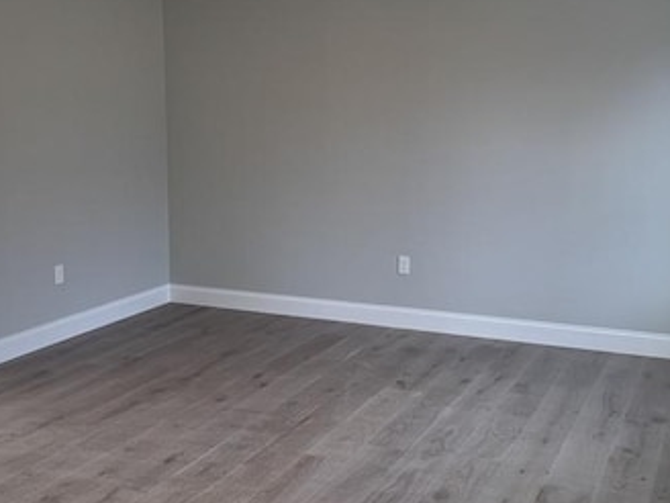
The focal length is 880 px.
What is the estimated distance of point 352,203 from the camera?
596 cm

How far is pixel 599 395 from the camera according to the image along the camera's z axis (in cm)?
463

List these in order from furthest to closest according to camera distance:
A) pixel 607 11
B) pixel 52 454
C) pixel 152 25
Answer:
pixel 152 25 → pixel 607 11 → pixel 52 454

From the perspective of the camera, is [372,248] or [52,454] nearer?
[52,454]

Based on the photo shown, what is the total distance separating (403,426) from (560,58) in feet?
8.07

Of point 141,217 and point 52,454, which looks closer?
point 52,454

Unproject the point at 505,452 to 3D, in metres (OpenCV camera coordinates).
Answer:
(0.73, 0.87, 3.88)

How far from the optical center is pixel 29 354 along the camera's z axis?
5.20 meters

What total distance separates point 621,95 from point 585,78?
0.75 ft

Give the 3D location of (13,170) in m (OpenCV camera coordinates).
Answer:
(-1.87, -0.47, 5.01)

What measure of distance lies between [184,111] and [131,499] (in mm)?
3587

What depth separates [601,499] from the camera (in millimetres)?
3440

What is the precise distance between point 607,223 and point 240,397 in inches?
94.6

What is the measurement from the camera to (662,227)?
5.16 m

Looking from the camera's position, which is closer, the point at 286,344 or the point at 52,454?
the point at 52,454

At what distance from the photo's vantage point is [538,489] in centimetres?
352

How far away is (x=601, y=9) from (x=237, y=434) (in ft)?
10.4

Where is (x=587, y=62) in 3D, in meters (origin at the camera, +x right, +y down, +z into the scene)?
(1.46, -1.10, 5.20)

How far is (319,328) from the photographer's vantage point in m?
5.94

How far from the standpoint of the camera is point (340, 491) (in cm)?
347

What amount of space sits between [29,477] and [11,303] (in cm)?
182

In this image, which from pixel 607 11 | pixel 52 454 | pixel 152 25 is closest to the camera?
pixel 52 454

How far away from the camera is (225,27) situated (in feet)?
20.0
